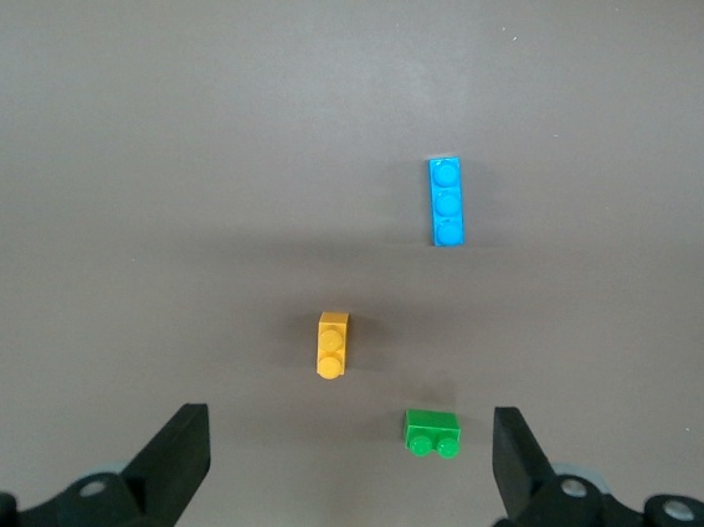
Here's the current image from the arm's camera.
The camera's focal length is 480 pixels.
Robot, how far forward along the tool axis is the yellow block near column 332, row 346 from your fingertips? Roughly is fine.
14 in.
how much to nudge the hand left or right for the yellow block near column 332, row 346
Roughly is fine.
Left by 2 in.
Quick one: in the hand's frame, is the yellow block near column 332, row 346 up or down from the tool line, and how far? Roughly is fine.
Down by 4 in.
